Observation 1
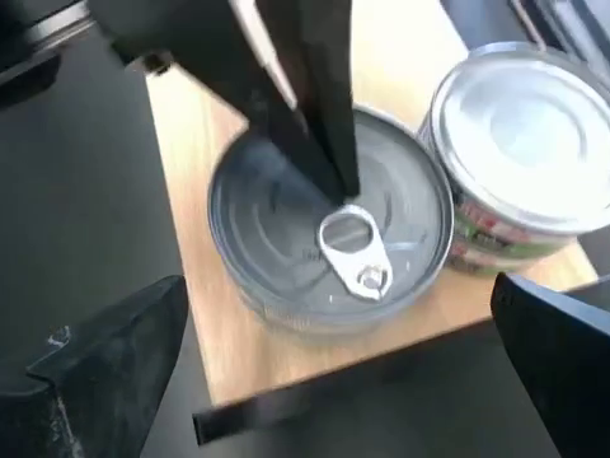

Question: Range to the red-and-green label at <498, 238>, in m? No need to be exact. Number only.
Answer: 0.16

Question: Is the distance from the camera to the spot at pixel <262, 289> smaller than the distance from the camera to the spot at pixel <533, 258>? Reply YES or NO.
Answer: YES

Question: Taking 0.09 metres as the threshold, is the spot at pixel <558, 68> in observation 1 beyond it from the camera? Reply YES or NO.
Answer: YES

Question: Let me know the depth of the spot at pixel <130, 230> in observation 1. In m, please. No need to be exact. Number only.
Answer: 0.37

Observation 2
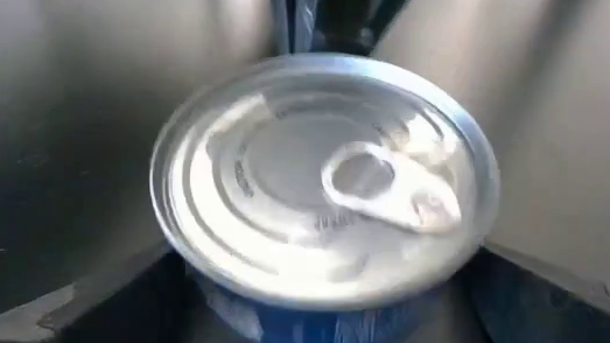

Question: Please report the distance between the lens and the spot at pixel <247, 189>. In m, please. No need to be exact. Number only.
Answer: 0.09

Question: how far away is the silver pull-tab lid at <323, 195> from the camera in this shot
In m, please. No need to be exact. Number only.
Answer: 0.08

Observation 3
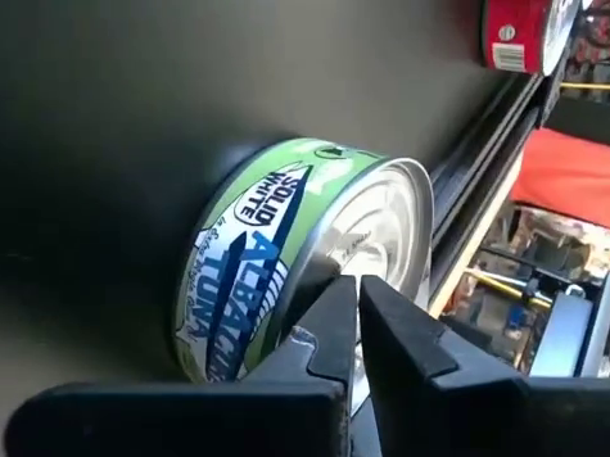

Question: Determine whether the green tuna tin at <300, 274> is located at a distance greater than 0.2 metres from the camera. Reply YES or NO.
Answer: NO

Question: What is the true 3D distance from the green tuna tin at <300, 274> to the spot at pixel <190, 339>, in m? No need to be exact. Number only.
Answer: 0.03

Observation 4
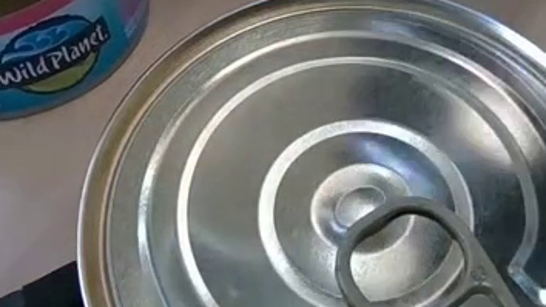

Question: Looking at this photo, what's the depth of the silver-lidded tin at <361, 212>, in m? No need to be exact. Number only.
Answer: 0.08

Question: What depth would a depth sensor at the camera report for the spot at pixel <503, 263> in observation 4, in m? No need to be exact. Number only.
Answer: 0.07

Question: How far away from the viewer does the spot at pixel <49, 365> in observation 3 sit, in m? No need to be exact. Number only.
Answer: 0.09

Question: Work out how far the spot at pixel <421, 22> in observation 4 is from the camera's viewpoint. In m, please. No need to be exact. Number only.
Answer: 0.09

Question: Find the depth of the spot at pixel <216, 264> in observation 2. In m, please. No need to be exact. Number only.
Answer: 0.07

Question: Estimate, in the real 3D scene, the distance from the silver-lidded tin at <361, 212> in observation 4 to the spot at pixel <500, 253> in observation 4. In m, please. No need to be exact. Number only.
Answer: 0.02

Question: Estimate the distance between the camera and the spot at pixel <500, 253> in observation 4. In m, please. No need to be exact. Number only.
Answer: 0.08

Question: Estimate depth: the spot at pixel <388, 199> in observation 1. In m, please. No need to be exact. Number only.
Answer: 0.15

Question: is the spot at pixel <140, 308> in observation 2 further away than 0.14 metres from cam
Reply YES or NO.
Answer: NO

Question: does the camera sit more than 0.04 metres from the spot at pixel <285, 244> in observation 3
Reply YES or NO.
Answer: YES

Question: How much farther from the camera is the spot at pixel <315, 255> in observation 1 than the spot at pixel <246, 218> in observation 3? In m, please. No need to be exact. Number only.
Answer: 0.04

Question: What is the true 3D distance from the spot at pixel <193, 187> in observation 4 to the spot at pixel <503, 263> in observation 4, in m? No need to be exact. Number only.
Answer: 0.05

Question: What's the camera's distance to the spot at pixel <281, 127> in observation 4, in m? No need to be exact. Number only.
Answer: 0.09

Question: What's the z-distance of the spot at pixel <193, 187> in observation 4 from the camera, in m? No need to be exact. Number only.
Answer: 0.08

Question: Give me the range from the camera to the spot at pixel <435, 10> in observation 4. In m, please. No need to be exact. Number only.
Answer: 0.09

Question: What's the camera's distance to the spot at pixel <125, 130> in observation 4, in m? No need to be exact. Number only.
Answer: 0.08

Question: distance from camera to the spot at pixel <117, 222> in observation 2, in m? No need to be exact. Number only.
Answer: 0.12

